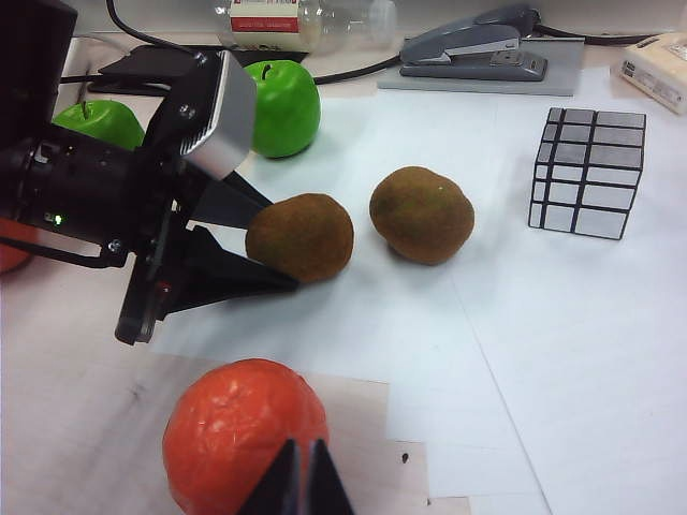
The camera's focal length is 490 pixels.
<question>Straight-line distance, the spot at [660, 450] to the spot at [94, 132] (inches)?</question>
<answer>~17.5 in</answer>
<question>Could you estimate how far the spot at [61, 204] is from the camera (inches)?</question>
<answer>~9.6 in</answer>
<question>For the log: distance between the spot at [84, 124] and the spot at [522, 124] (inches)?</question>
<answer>~14.4 in</answer>
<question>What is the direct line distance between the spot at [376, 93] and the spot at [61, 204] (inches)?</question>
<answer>~12.8 in</answer>
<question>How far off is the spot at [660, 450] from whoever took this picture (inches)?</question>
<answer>~9.2 in</answer>
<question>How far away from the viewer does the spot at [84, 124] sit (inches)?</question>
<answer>~16.1 in</answer>
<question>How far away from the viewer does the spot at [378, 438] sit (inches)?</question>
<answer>~10.3 in</answer>
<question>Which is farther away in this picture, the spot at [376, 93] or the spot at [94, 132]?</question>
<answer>the spot at [376, 93]</answer>
